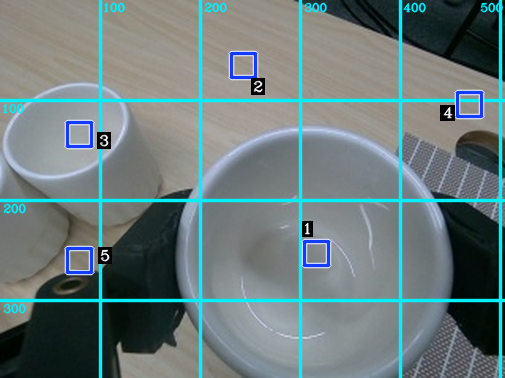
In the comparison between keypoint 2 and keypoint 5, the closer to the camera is keypoint 5.
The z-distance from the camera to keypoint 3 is 21.3 centimeters.
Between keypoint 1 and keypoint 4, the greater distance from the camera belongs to keypoint 4.
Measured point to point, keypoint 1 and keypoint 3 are 17.3 centimeters apart.
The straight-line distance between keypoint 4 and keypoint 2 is 18.9 centimeters.
